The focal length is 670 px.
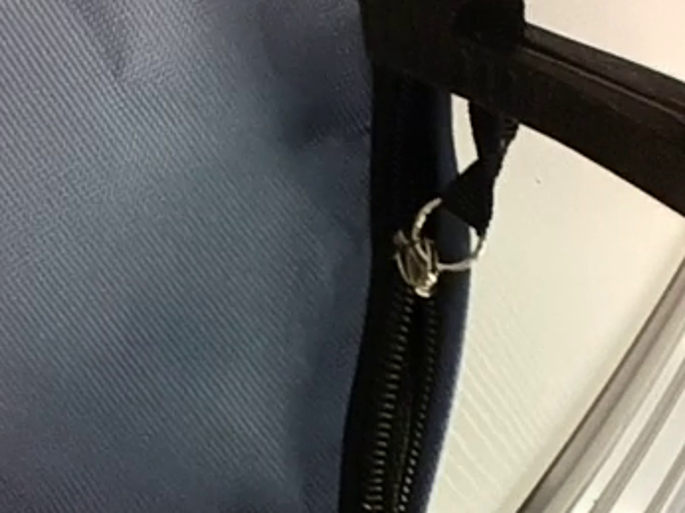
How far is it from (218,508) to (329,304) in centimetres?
5.8

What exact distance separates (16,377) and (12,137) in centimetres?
5.1

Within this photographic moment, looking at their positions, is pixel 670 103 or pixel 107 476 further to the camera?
pixel 107 476

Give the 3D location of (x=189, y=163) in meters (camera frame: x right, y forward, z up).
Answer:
(-0.035, 0.152, 0.022)

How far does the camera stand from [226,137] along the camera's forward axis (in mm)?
157

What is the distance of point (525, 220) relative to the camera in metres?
0.211

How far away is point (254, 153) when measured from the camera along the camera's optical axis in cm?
16.1

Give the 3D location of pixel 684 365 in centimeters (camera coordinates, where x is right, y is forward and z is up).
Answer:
(13.7, 24.4, -4.2)

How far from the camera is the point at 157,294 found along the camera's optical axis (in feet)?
0.482

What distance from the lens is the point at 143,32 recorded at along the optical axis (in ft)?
0.477

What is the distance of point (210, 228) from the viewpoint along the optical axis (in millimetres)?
154

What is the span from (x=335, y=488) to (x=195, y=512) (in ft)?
0.124

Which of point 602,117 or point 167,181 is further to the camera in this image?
point 167,181

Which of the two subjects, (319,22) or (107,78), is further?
(319,22)

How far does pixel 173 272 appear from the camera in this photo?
5.87 inches

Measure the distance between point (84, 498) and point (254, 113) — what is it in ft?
0.323

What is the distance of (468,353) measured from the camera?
0.197 metres
